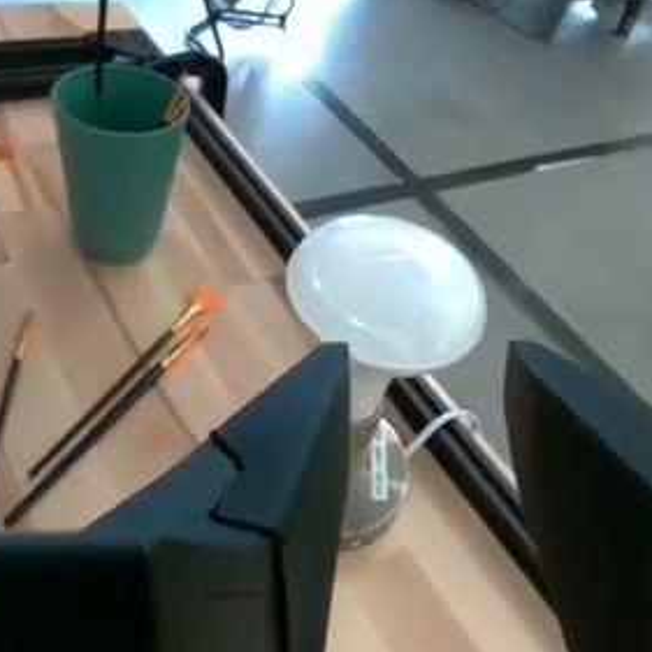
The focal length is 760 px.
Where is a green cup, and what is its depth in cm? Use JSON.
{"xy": [126, 184], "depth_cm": 49.4}
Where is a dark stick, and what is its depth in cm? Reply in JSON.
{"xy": [22, 342], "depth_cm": 47.5}
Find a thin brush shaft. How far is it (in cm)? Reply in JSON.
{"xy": [131, 397], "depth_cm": 46.1}
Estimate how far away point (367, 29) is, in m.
3.08
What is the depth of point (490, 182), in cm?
239.7
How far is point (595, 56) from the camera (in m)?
3.39
